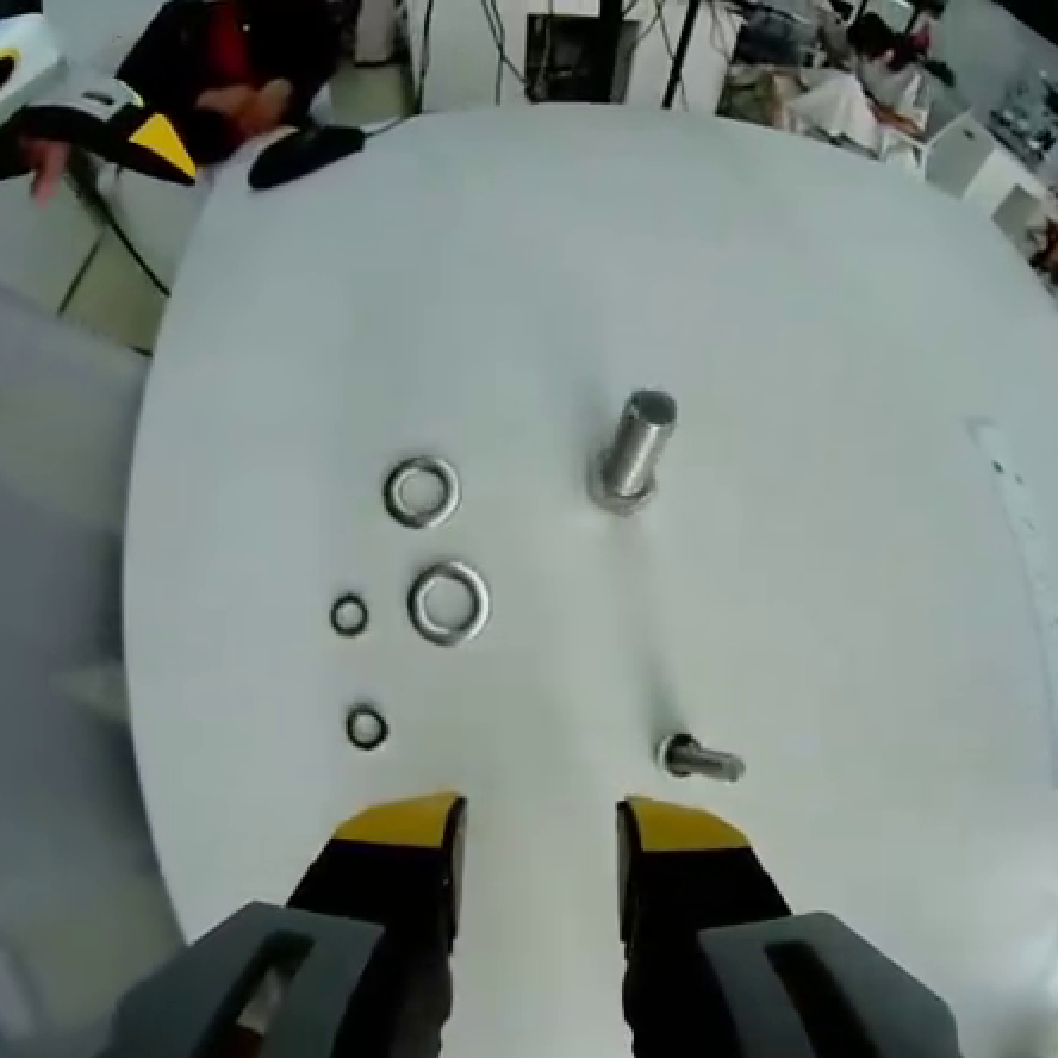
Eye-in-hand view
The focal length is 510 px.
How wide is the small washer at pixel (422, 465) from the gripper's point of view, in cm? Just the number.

3.5

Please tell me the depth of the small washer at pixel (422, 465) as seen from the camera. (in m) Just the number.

0.229

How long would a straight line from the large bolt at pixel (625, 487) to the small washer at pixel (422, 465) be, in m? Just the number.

0.093

